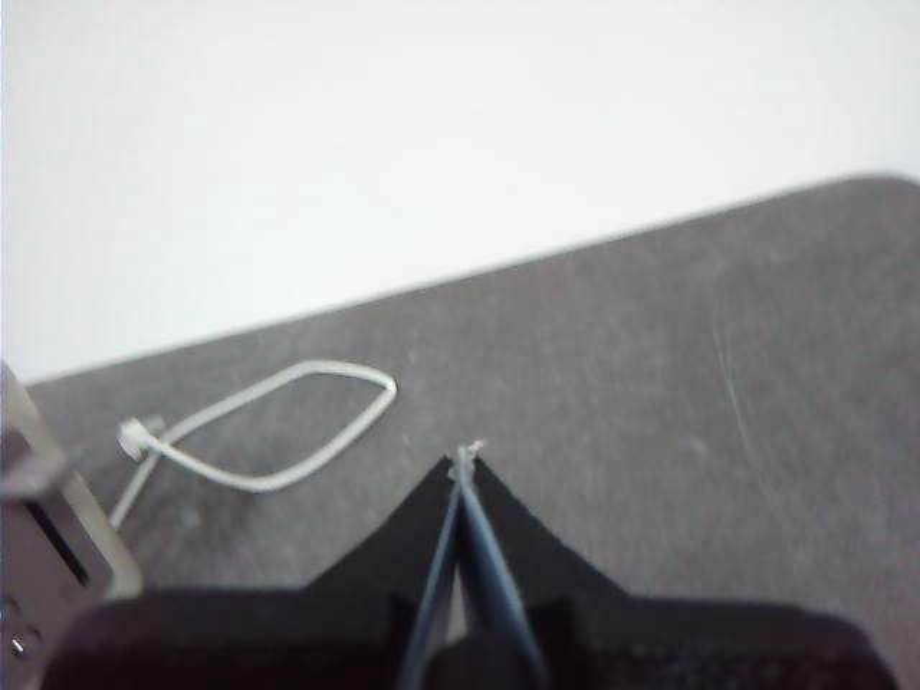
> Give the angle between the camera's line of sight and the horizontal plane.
26°
